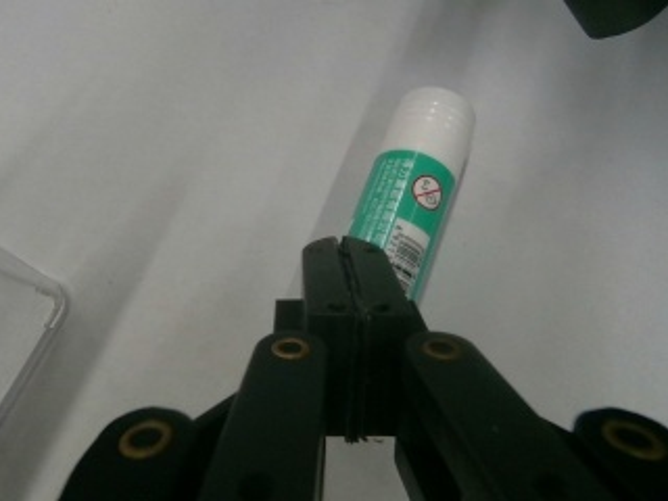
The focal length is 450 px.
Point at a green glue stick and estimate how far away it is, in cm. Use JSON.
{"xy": [408, 197], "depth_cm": 11.8}
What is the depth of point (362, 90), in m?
0.169
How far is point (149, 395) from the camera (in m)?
0.129
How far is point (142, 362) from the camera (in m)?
0.132
